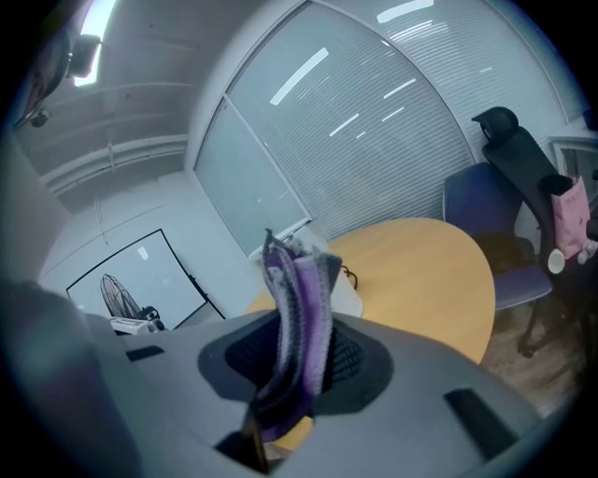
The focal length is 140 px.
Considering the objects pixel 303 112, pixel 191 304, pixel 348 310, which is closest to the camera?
pixel 348 310

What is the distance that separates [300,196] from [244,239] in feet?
3.09

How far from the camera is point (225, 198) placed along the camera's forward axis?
1.45m

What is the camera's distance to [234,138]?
3.445ft

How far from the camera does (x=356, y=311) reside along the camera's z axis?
273 mm

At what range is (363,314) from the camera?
297mm

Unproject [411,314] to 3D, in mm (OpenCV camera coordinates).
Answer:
(220, 150, 219)

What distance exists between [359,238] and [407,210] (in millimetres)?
347

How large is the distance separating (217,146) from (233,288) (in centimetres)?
160.8

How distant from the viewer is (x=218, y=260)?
1.54 m

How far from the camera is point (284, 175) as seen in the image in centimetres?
99.1

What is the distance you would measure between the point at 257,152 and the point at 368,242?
1.05 metres

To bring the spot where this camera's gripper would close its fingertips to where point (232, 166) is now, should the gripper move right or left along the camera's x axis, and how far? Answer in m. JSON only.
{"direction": "left", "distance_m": 0.662}

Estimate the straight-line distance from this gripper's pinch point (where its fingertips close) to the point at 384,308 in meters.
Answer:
0.28

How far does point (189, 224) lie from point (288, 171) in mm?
1410

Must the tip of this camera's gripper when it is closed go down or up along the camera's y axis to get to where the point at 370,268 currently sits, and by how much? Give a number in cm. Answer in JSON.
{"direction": "down", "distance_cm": 4.8}

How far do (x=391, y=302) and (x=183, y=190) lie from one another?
2.31 metres

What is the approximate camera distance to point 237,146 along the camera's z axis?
1.07 m

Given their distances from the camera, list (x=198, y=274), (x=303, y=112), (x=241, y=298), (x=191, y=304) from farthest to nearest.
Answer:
1. (x=241, y=298)
2. (x=198, y=274)
3. (x=191, y=304)
4. (x=303, y=112)

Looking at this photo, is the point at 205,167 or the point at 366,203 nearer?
the point at 366,203

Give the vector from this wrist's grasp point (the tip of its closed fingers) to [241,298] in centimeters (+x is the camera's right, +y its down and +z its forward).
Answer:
(-71.7, 67.1, 145.9)

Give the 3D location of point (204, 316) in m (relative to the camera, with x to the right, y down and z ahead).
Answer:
(-1.023, 0.816, 1.206)

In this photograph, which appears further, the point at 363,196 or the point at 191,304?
the point at 191,304

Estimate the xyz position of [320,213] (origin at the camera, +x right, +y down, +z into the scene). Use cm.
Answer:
(14.2, -18.3, 99.9)

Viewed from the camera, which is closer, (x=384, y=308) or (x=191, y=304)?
(x=384, y=308)

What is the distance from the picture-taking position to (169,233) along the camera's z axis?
130.8 centimetres

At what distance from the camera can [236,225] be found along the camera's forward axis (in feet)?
5.10
